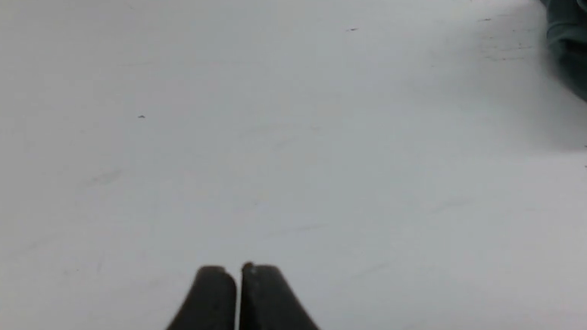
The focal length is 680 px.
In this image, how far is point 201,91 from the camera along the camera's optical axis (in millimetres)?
378

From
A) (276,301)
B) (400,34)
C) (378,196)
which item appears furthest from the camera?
(400,34)

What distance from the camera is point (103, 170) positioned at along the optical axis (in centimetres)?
33.1

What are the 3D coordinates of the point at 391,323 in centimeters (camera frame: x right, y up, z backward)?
(3.6, -5.9, -26.4)

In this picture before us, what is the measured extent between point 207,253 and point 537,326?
5.10 inches

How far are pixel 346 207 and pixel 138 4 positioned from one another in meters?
0.233

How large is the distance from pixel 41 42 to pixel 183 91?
11.4 centimetres

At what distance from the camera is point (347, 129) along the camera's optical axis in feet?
1.149

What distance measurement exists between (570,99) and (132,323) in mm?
246

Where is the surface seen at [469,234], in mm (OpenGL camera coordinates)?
(73, -29, -296)

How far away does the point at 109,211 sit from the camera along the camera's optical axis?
0.310 meters

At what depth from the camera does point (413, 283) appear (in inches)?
10.93

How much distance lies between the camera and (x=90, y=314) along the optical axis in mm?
267

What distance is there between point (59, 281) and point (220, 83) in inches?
5.99

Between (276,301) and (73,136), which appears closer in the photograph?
(276,301)

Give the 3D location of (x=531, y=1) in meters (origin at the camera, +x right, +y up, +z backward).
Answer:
(0.147, 0.102, -0.441)

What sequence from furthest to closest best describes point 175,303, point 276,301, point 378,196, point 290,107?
point 290,107 → point 378,196 → point 175,303 → point 276,301

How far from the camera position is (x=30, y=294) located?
275 millimetres

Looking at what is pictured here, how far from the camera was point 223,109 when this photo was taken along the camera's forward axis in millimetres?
366

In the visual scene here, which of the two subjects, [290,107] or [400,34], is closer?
[290,107]

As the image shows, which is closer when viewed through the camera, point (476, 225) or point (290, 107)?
point (476, 225)

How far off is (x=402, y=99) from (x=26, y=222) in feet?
0.656

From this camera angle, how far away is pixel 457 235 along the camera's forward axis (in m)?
0.296
